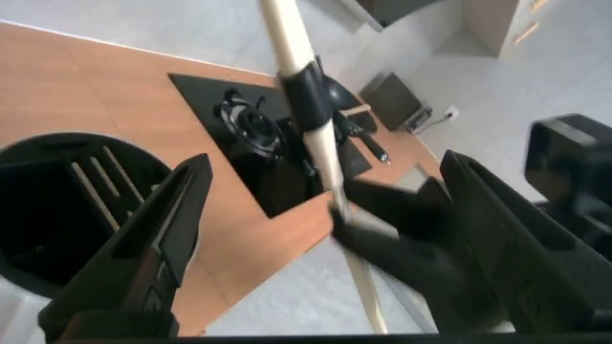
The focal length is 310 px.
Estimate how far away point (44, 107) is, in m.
0.452
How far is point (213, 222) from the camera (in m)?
0.542
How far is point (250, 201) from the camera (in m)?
0.642
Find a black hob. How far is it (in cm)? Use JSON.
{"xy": [241, 110], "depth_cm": 77.5}
